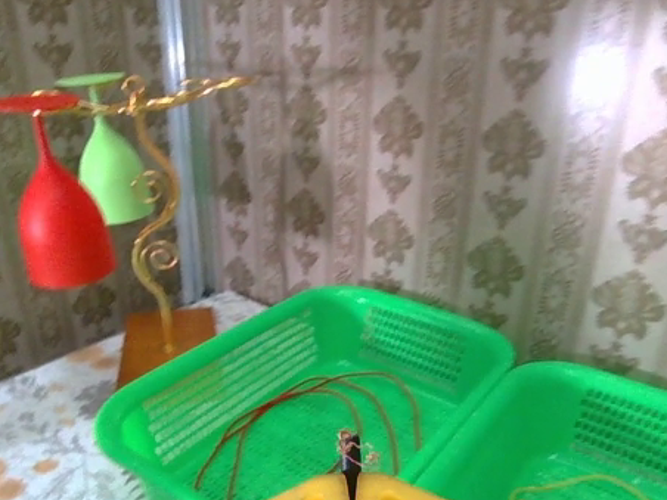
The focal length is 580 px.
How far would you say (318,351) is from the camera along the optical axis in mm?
711

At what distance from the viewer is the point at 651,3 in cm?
48.3

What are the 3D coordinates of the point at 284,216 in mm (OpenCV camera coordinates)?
(-71, -48, 835)

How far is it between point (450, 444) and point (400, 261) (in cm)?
31.0

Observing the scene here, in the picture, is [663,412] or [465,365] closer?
[663,412]

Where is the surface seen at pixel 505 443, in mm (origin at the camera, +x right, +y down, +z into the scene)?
(157, 176, 513)

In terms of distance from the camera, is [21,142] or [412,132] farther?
[21,142]

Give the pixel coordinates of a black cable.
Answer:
(350, 456)

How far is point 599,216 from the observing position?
0.552 meters

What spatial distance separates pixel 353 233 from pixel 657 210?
361 millimetres

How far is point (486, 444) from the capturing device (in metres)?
0.479

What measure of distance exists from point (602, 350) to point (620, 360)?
0.019m

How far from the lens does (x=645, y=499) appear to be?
0.510m

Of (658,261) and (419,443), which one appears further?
(419,443)

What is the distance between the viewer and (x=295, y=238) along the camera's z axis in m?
0.831

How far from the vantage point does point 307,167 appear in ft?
2.561

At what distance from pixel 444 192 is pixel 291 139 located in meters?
0.239

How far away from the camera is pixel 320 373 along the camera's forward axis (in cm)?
69.7
